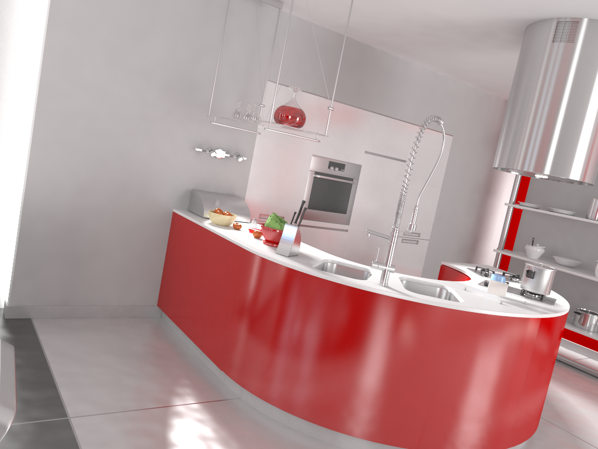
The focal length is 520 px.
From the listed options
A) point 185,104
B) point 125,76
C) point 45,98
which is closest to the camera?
point 45,98

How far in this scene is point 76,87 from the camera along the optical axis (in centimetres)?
349

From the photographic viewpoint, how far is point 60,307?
3.71 metres

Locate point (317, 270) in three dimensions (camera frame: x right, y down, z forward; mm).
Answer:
(101, 248, 2762)

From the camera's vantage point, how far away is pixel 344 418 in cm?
269

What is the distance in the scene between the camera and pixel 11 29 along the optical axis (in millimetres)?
3398

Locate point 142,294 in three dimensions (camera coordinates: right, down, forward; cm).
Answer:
(-123, 55, 405)

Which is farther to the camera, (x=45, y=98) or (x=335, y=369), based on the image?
(x=45, y=98)

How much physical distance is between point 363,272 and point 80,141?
213 centimetres

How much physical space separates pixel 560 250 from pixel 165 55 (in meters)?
4.47

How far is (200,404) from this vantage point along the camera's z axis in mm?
2899

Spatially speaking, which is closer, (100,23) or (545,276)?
(545,276)

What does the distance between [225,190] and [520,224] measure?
3.62m

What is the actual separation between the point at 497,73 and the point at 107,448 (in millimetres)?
4459

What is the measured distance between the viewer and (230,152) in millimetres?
4220

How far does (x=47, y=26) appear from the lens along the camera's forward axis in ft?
10.9

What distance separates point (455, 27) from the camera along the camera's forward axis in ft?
12.3

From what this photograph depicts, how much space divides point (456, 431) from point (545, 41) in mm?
2397

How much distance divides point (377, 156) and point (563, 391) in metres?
2.63

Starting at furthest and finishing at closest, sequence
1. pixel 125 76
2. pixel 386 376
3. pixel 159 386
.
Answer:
pixel 125 76
pixel 159 386
pixel 386 376

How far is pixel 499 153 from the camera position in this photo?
11.5 feet

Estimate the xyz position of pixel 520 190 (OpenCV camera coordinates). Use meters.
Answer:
(2.72, -0.41, 6.37)

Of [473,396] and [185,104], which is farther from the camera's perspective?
[185,104]
